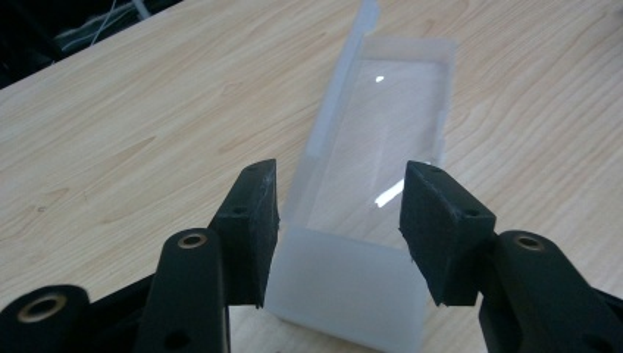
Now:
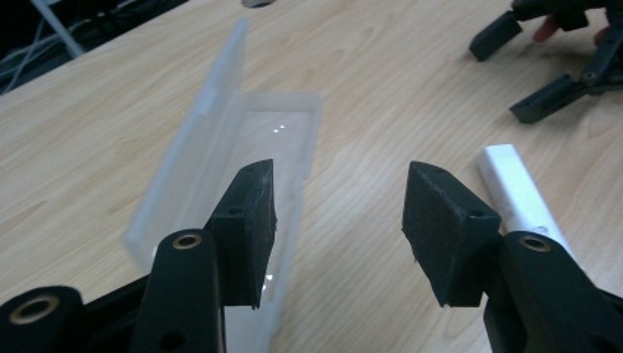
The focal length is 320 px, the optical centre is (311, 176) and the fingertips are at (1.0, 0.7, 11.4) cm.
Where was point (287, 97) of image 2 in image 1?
[411, 45]
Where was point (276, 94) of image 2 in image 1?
[400, 41]
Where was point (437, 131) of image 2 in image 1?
[599, 90]
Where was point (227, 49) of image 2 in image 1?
out of view
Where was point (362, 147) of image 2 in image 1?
[503, 103]
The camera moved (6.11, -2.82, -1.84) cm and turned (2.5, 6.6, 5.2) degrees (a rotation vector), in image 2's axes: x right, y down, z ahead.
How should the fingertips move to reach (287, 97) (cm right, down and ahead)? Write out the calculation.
Same point in image 1: (411, 45)
Lens distortion: small
Corrected for the turn = (411, 45) rotated by (-2.5, -6.6, -5.2) degrees = (360, 58)
Shift in x = 360 - 287 = 73 px
Pixels from centre = 360 - 311 = 49 px
Depth = (focal length * move right - pixels from centre * move ahead) / shift = (320 * 6.11 - 49 * (-1.84)) / 73 = (1955.2 - (-90.16)) / 73 = 2045.36 / 73 = 28.0 cm
Right of the camera = (x - centre x) * depth / focal length = (287 - 311) * 28.0 / 320 = -2.1 cm
Down from the camera = (y - centre y) * depth / focal length = (97 - 176) * 28.0 / 320 = -6.9 cm
From the fingertips = (right, down, depth) - fingertips = (-2.1, -6.9, 28.0) - (1.0, 0.7, 11.4) = (-3.1, -7.6, 16.6) cm
Between the fingers? no
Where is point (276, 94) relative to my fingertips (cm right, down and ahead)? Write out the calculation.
Same point in image 1: (400, 41)
Lens distortion: small
Corrected for the turn = (400, 41) rotated by (-2.5, -6.6, -5.2) degrees = (349, 54)
Shift in x = 349 - 276 = 73 px
Pixels from centre = 349 - 311 = 38 px
Depth = (focal length * move right - pixels from centre * move ahead) / shift = (320 * 6.11 - 38 * (-1.84)) / 73 = (1955.2 - (-69.92)) / 73 = 2025.12 / 73 = 27.7 cm
Right of the camera = (x - centre x) * depth / focal length = (276 - 311) * 27.7 / 320 = -3.0 cm
Down from the camera = (y - centre y) * depth / focal length = (94 - 176) * 27.7 / 320 = -7.1 cm
From the fingertips = (right, down, depth) - fingertips = (-3.0, -7.1, 27.7) - (1.0, 0.7, 11.4) = (-4.0, -7.8, 16.3) cm
Between the fingers? no
